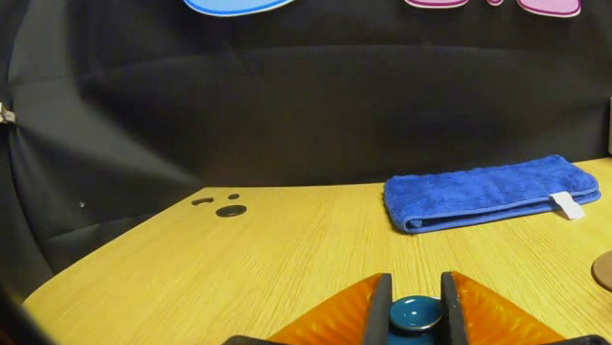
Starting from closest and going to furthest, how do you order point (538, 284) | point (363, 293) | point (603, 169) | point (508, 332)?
1. point (508, 332)
2. point (363, 293)
3. point (538, 284)
4. point (603, 169)

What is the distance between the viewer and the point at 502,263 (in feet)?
0.80

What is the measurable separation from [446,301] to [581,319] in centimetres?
14.7

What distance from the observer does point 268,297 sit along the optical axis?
0.27 metres

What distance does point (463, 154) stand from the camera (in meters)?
0.50

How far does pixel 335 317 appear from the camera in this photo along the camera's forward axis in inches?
4.25

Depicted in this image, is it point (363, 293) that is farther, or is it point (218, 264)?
point (218, 264)

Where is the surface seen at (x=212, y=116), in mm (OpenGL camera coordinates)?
(-183, 110, -557)

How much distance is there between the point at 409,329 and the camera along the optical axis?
0.11 m

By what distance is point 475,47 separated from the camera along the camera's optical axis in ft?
1.33

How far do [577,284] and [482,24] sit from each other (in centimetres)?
45.9

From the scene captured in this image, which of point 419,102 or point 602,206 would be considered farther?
point 419,102

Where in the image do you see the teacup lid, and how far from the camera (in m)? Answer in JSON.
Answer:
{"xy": [416, 312], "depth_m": 0.117}

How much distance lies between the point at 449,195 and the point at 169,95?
53.6 cm

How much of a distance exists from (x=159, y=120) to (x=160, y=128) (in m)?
0.02

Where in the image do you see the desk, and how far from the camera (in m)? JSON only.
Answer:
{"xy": [207, 283], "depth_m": 0.298}

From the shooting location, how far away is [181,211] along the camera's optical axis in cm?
54.2

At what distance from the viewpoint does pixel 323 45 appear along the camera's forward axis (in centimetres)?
45.9

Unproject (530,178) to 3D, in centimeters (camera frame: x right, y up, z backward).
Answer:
(33.5, -2.0, -37.5)
